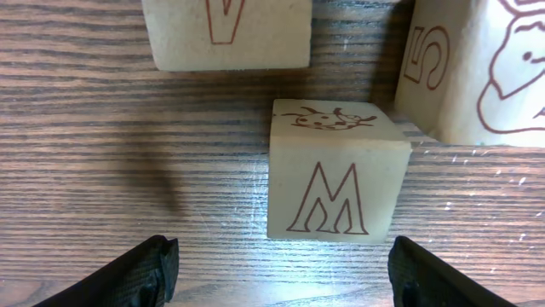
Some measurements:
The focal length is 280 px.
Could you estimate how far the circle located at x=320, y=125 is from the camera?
6.6 centimeters
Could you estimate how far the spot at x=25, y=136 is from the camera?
9.6 centimeters
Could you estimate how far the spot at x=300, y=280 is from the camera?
12.2 centimeters
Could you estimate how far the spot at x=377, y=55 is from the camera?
7.9 centimeters
